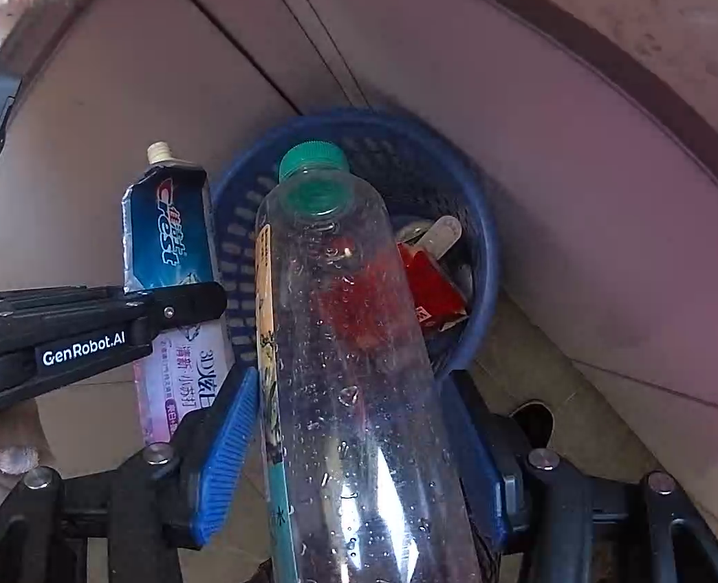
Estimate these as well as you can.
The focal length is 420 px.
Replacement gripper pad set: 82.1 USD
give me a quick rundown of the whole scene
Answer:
A gripper with blue pads has a clear bottle between its jaws, above a blue basket with some rubbish in it. Another black gripper arm on the left is by a Crest toothpaste tube. Behind them are pale pinkish panels and a tiled floor.
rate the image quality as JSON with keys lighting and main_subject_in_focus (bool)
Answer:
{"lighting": "fairly dim indoor light with some bright reflections", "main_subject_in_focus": true}
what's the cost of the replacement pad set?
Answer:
82.1 USD
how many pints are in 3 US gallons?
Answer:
There are 24 US pints in 3 US gallons.
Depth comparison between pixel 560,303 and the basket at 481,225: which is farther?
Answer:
Pixel 560,303
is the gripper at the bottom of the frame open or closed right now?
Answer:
It's open, with the jaws apart on either side of whatever is between them.
